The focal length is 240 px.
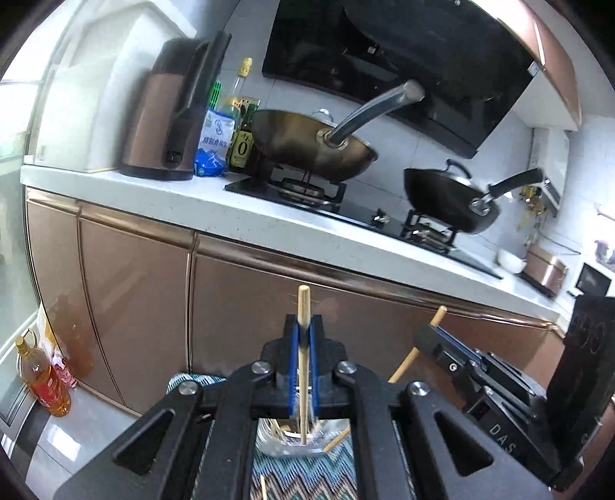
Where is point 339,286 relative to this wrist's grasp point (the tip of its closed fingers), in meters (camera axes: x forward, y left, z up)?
(0.215, -0.052, -0.006)

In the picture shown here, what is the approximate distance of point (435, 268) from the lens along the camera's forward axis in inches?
13.27

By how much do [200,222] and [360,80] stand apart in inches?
28.94

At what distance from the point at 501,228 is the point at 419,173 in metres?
0.884

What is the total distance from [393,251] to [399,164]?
0.666 meters

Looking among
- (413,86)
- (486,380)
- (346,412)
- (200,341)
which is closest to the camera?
(346,412)

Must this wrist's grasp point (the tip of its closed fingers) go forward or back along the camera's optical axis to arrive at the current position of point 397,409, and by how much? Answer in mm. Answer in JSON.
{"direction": "back", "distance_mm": 64}

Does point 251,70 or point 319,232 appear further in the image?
point 251,70

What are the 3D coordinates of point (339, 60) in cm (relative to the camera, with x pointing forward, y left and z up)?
(56.8, -11.6, 65.3)

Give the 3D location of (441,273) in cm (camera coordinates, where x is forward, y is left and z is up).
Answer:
(34.1, -22.5, -2.4)

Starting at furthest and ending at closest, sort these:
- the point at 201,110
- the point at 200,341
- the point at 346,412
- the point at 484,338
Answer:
the point at 484,338 → the point at 200,341 → the point at 201,110 → the point at 346,412

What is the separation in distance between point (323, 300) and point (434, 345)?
0.229 metres

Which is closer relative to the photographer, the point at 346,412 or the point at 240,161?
the point at 346,412

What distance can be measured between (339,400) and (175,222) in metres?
0.306

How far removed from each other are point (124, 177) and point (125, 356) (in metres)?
0.402

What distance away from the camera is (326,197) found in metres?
0.607

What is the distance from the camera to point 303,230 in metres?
0.305

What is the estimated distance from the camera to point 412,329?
0.393m

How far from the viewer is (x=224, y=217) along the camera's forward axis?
29.3 centimetres

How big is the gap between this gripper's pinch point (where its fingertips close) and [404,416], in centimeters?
7.8

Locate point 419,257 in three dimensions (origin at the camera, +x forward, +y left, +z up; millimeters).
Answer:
(356, -190, 3)

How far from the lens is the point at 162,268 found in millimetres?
321

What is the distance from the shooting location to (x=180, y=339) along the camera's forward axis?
1.241ft

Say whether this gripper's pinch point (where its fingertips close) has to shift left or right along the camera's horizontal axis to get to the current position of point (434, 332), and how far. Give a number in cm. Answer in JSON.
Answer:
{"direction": "right", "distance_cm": 8.8}

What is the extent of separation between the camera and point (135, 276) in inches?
12.75

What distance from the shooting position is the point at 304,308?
0.123m

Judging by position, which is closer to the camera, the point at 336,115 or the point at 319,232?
the point at 319,232
